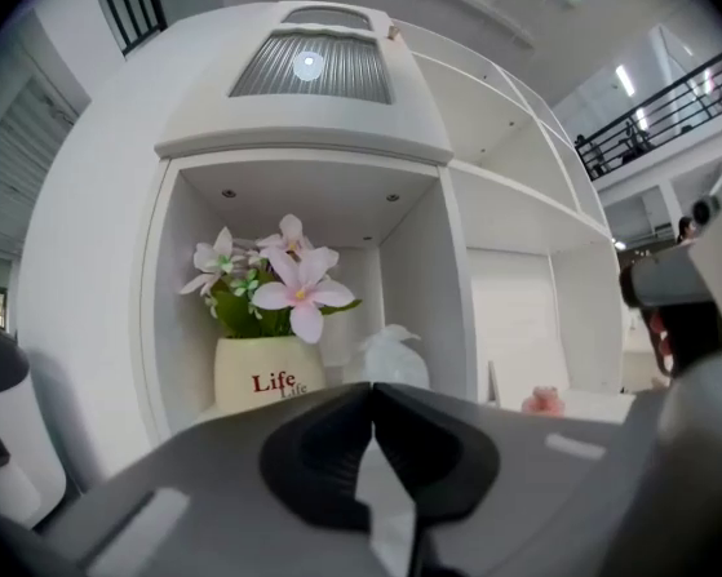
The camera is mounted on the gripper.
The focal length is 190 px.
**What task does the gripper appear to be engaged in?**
Reaching towards items on a shelf

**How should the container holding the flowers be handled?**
Grip it gently by its sides and keep it upright, avoiding the petals.

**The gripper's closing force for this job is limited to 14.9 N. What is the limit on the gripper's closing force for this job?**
14.9 N

**Tell me the distance from the viewpoint to the pot @ (x=270, y=367). In m, please.**
0.164 m

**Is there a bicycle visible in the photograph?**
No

